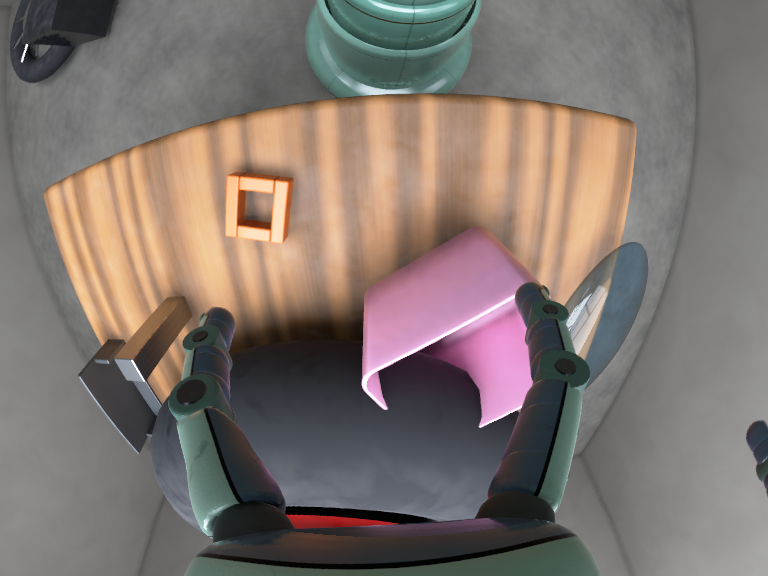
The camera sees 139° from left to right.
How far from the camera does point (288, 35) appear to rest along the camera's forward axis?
76.4 centimetres

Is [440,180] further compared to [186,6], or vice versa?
[186,6]

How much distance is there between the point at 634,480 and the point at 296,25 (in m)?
2.930

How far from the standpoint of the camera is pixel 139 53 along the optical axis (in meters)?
0.701

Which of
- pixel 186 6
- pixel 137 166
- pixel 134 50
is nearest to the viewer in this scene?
pixel 137 166

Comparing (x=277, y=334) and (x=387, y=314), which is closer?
(x=387, y=314)

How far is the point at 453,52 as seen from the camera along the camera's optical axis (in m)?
0.504

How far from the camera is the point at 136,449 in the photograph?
14.34 inches

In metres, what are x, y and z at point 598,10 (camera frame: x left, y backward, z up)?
(-0.823, -0.676, 1.064)

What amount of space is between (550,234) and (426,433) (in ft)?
0.791

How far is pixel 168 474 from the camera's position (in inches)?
9.75

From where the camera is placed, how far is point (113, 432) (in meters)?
1.505

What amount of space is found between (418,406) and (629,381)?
212.8 centimetres

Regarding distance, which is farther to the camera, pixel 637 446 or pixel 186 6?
pixel 637 446

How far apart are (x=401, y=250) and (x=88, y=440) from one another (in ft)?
7.834

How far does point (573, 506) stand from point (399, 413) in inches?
99.41

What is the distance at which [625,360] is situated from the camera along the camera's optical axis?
5.048 feet

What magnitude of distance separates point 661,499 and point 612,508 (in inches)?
22.15

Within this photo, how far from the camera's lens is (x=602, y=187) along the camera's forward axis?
284mm

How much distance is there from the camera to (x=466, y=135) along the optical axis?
261 millimetres

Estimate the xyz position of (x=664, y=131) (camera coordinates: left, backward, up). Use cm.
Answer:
(-125.2, -89.6, 69.8)

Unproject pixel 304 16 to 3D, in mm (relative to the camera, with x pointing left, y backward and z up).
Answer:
(256, -734, 873)

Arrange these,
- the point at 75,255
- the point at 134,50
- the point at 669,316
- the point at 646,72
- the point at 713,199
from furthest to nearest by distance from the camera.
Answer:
the point at 669,316 > the point at 713,199 > the point at 646,72 > the point at 134,50 > the point at 75,255
